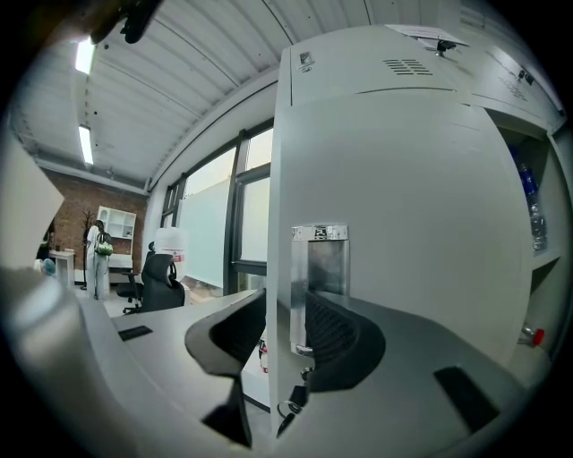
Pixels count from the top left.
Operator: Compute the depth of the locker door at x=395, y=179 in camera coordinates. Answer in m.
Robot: 0.11 m or so.
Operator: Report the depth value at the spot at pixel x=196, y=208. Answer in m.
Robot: Somewhere near 1.80 m.
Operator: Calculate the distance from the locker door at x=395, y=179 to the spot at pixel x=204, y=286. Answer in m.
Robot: My estimate is 2.01 m.
